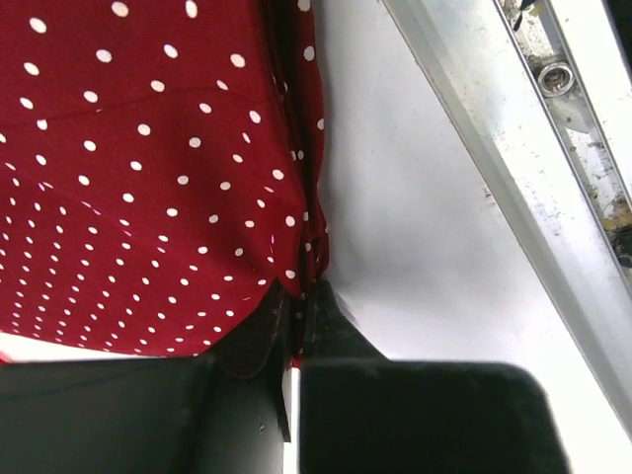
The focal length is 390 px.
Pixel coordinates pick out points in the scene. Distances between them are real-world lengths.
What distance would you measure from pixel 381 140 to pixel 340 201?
25mm

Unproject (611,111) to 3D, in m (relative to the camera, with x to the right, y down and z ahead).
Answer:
(0.078, -0.035, 0.101)

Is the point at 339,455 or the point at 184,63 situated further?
the point at 184,63

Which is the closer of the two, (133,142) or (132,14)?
(132,14)

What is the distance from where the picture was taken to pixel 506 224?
0.111 m

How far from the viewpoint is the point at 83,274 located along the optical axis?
0.181 m

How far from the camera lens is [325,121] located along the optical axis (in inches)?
4.31

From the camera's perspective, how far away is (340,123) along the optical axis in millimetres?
108

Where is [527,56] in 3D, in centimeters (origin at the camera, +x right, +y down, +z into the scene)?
(5.4, -4.8, 9.9)

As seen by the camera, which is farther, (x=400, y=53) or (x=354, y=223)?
(x=354, y=223)

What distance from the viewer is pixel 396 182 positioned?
0.114 meters

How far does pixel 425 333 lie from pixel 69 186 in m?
0.142

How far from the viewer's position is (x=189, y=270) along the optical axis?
158 mm

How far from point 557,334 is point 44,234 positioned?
207mm

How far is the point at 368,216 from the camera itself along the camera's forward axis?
0.124 meters

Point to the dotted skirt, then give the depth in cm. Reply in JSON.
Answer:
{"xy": [147, 148], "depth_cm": 12.1}

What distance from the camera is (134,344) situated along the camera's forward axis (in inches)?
8.31

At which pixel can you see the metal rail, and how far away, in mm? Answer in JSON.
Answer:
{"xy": [504, 169], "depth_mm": 108}
